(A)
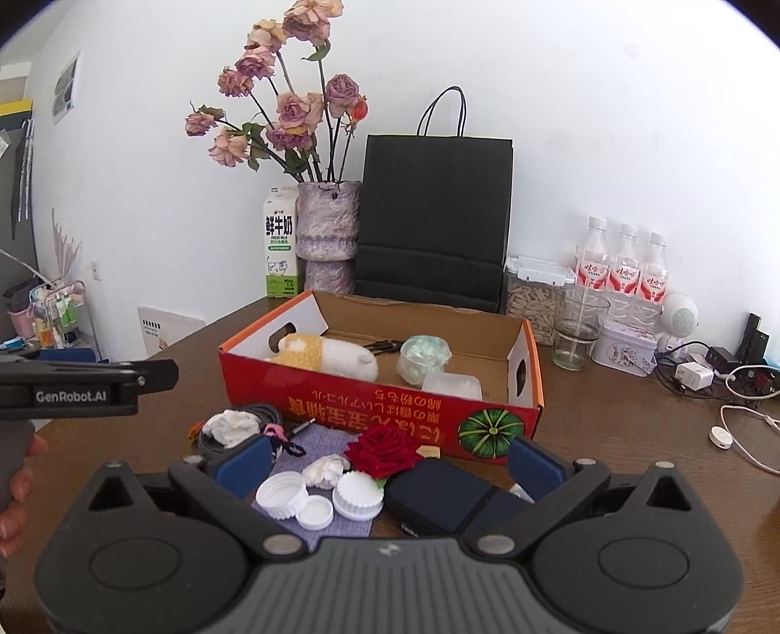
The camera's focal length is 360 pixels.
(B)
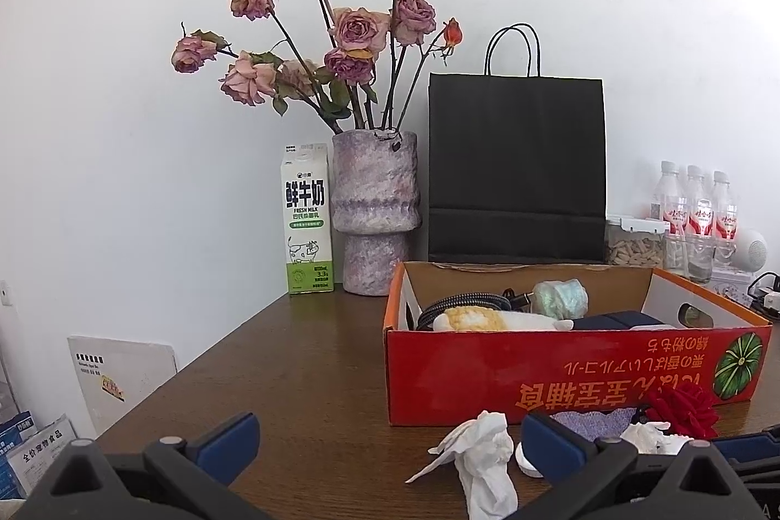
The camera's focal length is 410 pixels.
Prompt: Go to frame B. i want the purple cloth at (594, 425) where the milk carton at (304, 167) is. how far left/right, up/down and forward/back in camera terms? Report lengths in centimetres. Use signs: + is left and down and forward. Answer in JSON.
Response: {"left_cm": 26.7, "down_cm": -29.6, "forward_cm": 34.1}

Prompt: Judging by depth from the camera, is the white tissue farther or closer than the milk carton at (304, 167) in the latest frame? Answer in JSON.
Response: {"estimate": "closer"}

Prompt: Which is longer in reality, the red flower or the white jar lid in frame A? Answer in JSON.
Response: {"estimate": "red flower"}

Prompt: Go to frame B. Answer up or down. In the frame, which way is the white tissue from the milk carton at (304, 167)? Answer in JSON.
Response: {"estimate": "down"}

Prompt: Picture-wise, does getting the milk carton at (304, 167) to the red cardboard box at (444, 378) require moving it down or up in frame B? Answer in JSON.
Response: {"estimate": "down"}

